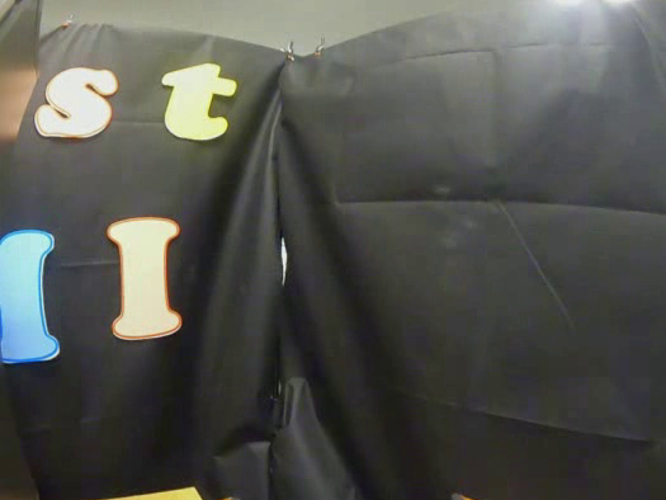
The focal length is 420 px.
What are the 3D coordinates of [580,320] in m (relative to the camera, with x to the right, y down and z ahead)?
(0.366, 0.100, 0.512)

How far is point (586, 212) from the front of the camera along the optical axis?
1.730 ft

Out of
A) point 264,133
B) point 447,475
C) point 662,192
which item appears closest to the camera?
point 662,192

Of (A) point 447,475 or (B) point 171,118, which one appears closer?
(A) point 447,475

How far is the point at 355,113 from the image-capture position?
34.52 inches

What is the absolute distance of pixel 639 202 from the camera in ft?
1.55

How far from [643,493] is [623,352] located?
26.6 cm

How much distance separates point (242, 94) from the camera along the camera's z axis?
3.441 feet

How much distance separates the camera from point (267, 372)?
3.027 ft

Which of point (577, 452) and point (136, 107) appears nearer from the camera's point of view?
point (577, 452)

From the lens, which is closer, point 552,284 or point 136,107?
point 552,284

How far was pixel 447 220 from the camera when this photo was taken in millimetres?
690

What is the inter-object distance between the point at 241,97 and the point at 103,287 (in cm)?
66.8

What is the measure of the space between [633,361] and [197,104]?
1108 millimetres

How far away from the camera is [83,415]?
68.9cm

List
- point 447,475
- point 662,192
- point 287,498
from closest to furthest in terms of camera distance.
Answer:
point 662,192, point 447,475, point 287,498

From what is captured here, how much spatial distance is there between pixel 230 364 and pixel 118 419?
309 mm

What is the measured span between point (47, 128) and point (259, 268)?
0.64 m

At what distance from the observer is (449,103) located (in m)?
0.72

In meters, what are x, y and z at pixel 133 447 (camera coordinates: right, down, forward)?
(-0.476, 0.488, 0.752)

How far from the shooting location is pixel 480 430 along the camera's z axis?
58.2cm

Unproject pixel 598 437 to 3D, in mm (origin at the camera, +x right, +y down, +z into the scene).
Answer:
(405, 296, 452)

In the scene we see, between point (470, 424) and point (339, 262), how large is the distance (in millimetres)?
450
